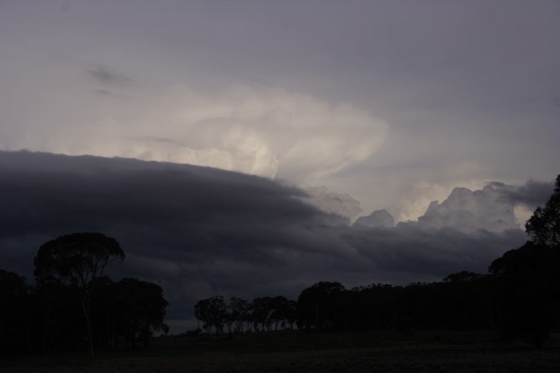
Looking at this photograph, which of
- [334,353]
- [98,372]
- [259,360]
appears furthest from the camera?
[334,353]

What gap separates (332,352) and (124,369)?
26.1 meters

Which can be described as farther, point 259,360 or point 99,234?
point 99,234

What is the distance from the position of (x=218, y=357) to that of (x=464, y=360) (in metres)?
28.1

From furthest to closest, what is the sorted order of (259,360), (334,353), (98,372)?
(334,353) > (259,360) > (98,372)

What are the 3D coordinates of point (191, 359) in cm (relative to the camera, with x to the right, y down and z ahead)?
(-899, 1763, 6053)

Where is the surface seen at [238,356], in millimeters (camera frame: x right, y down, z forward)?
(-4458, 18334, 63875)

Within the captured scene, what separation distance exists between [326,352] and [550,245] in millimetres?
26919

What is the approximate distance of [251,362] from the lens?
1964 inches

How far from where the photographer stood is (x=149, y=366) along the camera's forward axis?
49.8 meters

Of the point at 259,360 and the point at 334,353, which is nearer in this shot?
the point at 259,360

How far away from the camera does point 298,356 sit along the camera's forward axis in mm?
57125

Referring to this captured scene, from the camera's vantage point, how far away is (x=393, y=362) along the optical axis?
4547cm

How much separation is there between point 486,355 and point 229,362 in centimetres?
2202

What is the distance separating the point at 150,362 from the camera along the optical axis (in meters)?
56.8

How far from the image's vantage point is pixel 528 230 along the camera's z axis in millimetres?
47625

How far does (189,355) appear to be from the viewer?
2763 inches

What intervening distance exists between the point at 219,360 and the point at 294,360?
312 inches

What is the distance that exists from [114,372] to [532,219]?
34.3 m

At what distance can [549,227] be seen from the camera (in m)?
46.4

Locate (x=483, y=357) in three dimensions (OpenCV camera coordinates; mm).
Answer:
(16626, 13986, 48375)

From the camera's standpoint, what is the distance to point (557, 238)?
46.4 metres
